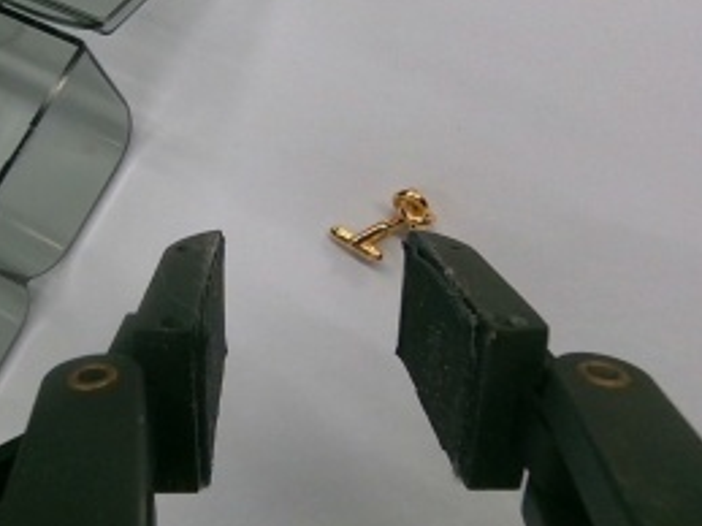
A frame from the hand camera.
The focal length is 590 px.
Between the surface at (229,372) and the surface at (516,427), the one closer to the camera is the surface at (516,427).
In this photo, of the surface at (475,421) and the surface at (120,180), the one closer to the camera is the surface at (475,421).
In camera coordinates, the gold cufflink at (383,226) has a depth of 168 mm.
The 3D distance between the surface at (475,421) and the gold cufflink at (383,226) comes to 97 mm.
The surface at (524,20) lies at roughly 188 mm from the camera.
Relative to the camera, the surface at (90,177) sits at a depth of 166 mm.
